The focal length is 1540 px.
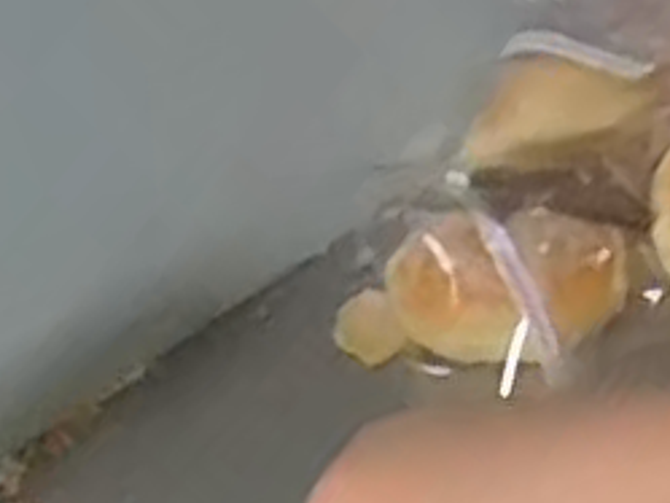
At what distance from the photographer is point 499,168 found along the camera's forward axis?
768 mm

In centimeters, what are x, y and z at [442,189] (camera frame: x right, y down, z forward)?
(5.6, -3.2, 79.2)

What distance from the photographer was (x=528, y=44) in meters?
0.79

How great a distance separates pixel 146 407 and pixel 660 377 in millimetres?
246

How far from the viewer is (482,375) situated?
0.75 m

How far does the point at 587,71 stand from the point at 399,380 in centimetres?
17.8

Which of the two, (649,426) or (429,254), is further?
(429,254)

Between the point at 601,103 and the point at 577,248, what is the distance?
0.07 metres

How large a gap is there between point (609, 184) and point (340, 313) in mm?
147

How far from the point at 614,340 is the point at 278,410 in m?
0.17

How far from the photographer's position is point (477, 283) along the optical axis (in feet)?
2.42

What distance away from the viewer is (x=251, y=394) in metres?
0.74

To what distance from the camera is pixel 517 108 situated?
2.534ft

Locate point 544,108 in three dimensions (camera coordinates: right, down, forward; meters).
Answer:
(0.104, -0.071, 0.761)

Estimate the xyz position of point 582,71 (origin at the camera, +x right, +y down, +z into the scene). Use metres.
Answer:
(0.122, -0.089, 0.756)

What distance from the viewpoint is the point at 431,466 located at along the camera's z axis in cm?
39.3

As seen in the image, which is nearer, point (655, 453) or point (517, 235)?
point (655, 453)

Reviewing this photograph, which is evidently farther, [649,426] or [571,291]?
[571,291]

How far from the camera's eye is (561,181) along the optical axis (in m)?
0.76

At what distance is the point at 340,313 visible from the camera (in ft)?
2.50
